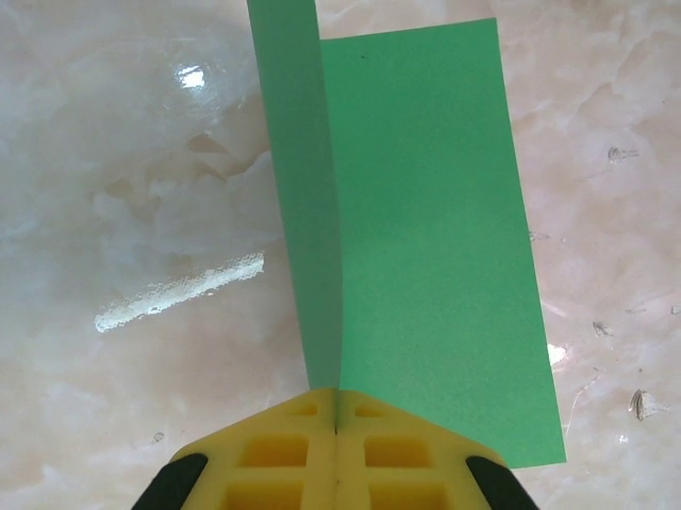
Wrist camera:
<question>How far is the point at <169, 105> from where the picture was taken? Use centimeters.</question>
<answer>It's about 16.2 cm away.</answer>
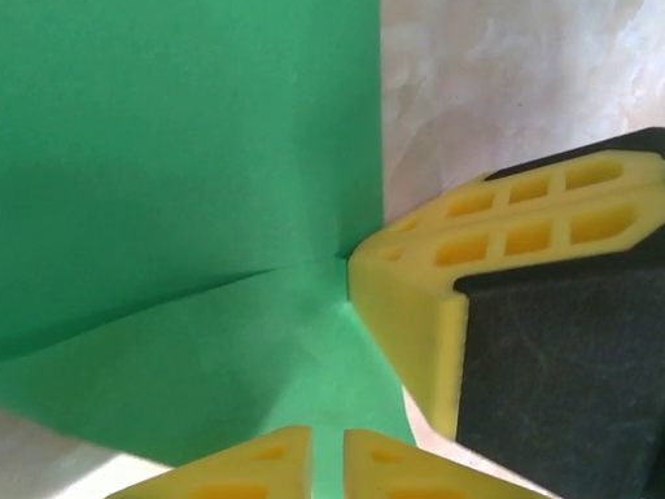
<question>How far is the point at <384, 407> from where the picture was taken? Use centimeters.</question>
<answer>It's about 13.7 cm away.</answer>
